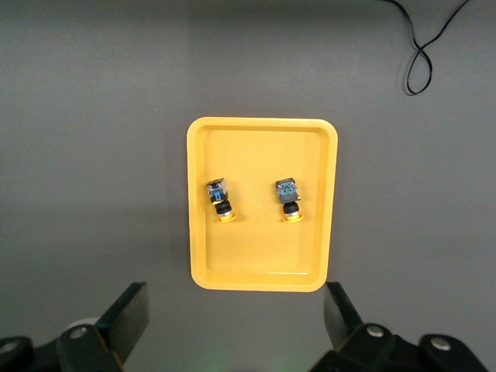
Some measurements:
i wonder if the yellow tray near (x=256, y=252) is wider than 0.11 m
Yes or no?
yes
